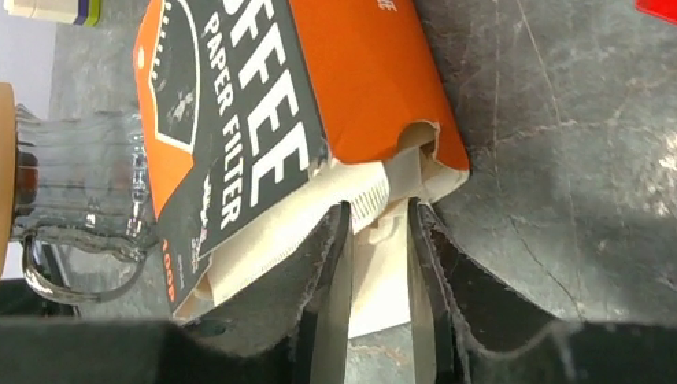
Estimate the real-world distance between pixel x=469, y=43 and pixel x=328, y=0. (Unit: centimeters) 4.5 cm.
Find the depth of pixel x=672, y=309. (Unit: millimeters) 126 mm.
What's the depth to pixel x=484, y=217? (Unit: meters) 0.173 m.
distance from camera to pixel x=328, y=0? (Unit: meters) 0.168 m.
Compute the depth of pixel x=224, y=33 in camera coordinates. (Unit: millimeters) 200 mm.
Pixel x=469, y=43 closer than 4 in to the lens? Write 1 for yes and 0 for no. 0
